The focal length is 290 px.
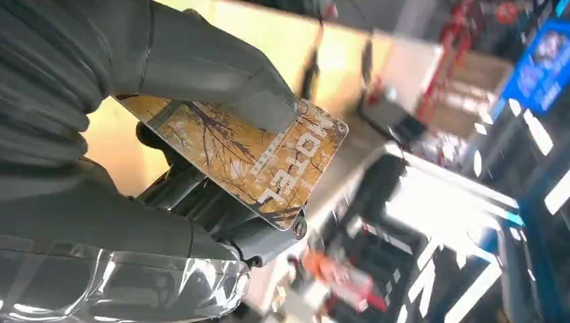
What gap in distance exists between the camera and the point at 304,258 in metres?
0.645

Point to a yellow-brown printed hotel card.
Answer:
(249, 157)
